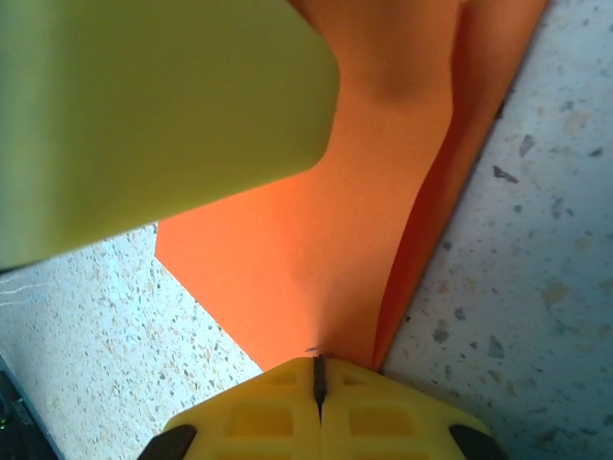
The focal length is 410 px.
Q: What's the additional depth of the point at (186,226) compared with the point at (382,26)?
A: 5.6 cm.
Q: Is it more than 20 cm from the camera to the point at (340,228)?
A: No.
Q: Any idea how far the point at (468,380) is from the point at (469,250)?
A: 2.4 cm.
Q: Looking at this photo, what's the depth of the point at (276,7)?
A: 4.3 cm.
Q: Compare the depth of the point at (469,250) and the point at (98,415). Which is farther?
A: The point at (98,415).
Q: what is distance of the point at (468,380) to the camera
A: 7.1 cm.
